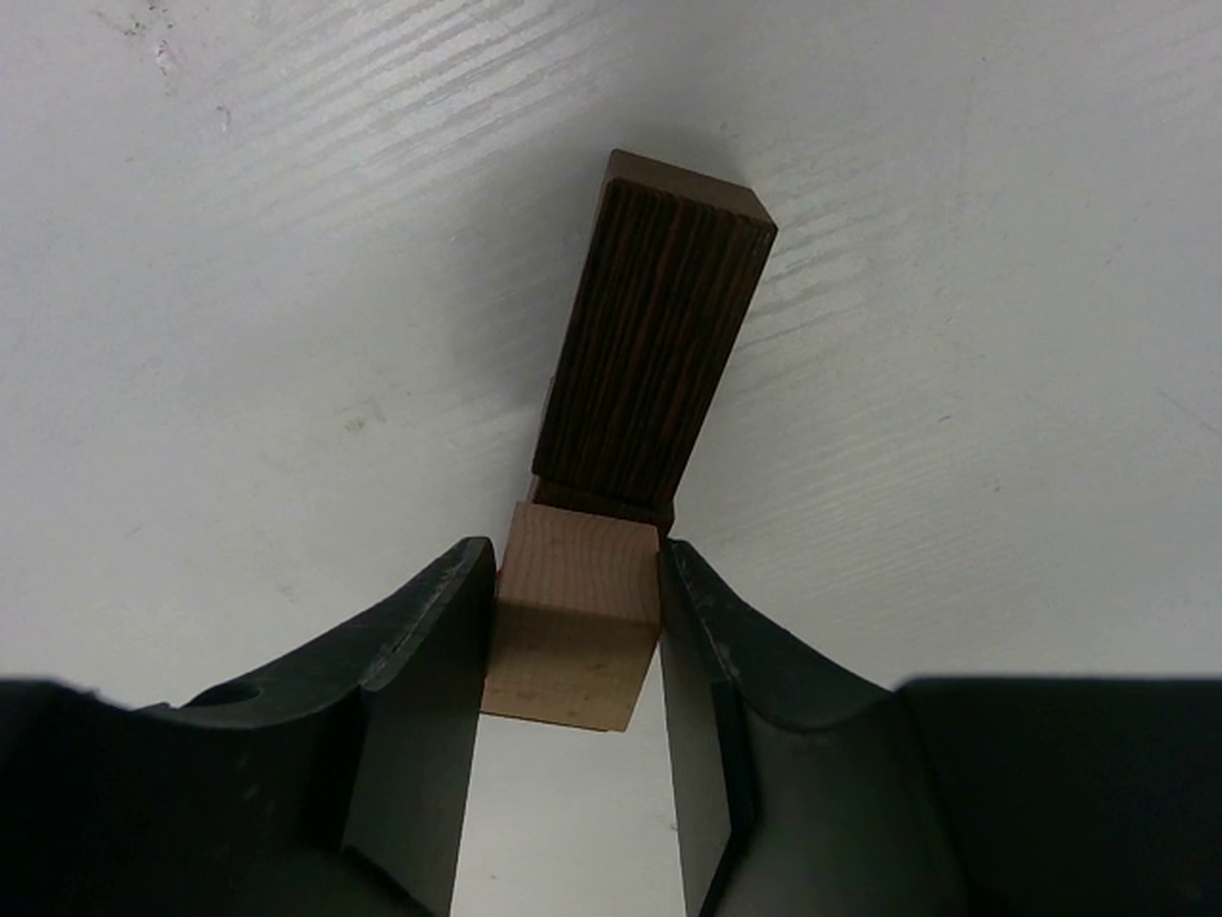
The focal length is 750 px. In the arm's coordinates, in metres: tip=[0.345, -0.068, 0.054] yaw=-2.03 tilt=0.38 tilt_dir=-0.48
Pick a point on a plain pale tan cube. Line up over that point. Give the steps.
Plain pale tan cube: at (579, 612)
Going straight down, the gripper lands at: (575, 555)
Error right in the image ≈ 0.001 m
Error up in the image ≈ 0.002 m
Image right, in the arm's axes = (cos(yaw), sin(yaw)) = (cos(-2.03), sin(-2.03)) = (-0.443, -0.896)
Image up, in the arm's axes = (-sin(yaw), cos(yaw)) = (0.896, -0.443)
Move = error right · image right + error up · image up = 0.001 · (-0.443, -0.896) + 0.002 · (0.896, -0.443) = (0.001, -0.002) m
Goal = tip + move = (0.345, -0.068) + (0.001, -0.002) = (0.346, -0.070) m
Distance to move = √(0.001² + (-0.002)²) = 0.002 m
Lined up to begin with (within 0.02 m)? 0.002 < 0.02, so yes
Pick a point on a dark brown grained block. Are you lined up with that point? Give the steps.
Dark brown grained block: at (680, 243)
Going straight down, the gripper lands at: (575, 555)
Error right in the image ≈ 0.018 m
Error up in the image ≈ 0.060 m
Image right, in the arm's axes = (cos(yaw), sin(yaw)) = (cos(-2.03), sin(-2.03)) = (-0.443, -0.896)
Image up, in the arm's axes = (-sin(yaw), cos(yaw)) = (0.896, -0.443)
Move = error right · image right + error up · image up = 0.018 · (-0.443, -0.896) + 0.060 · (0.896, -0.443) = (0.046, -0.043) m
Goal = tip + move = (0.345, -0.068) + (0.046, -0.043) = (0.391, -0.111) m
Distance to move = √(0.046² + (-0.043)²) = 0.063 m
Lined up (within 0.02 m)? 0.063 ≥ 0.02, so no
